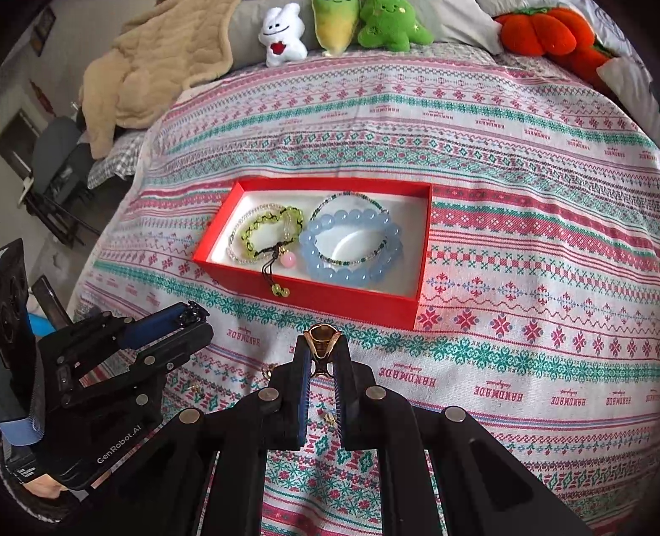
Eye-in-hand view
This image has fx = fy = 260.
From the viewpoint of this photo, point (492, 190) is 21cm away.
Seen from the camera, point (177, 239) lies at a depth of 28cm.
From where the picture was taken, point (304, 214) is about 21cm away.
